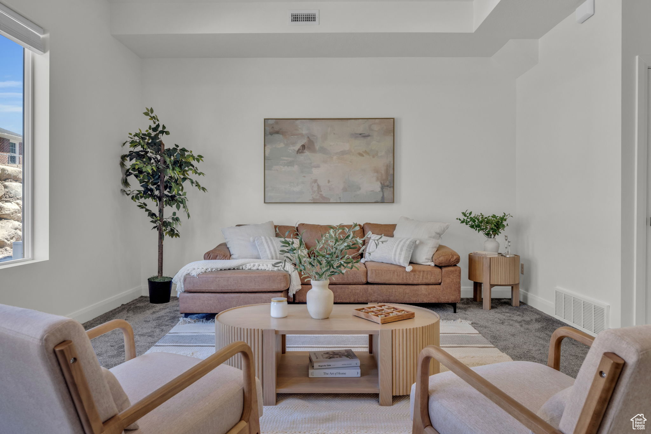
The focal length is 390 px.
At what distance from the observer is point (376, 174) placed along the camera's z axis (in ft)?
15.7

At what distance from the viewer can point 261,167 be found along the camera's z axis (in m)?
4.82

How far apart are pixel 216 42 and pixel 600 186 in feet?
13.3

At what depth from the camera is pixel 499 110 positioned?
479 centimetres

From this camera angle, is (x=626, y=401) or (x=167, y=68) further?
(x=167, y=68)

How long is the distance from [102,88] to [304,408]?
373 centimetres

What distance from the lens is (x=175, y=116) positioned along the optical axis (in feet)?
15.8

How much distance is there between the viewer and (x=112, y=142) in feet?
13.6

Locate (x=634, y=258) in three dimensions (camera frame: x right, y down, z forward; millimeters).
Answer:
(2361, 320, 2957)

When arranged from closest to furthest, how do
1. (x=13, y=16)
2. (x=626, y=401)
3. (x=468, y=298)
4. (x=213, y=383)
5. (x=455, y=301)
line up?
1. (x=626, y=401)
2. (x=213, y=383)
3. (x=13, y=16)
4. (x=455, y=301)
5. (x=468, y=298)

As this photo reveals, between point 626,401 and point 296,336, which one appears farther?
point 296,336

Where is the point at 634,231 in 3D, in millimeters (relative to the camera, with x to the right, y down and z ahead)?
(2366, 108, 2957)

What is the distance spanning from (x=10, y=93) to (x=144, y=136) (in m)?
1.37

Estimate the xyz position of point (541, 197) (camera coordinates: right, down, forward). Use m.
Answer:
(2.34, -0.22, 4.19)

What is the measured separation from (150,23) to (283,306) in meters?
3.57

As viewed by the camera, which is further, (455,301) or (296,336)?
(455,301)

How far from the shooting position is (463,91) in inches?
189

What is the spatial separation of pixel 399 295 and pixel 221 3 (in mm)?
3579

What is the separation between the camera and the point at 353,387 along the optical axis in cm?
205

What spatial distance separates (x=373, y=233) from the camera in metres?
4.45

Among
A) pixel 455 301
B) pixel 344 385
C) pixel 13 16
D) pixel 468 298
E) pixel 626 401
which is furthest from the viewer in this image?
pixel 468 298

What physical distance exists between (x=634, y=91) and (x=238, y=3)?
3.73m

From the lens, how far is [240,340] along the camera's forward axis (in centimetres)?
194
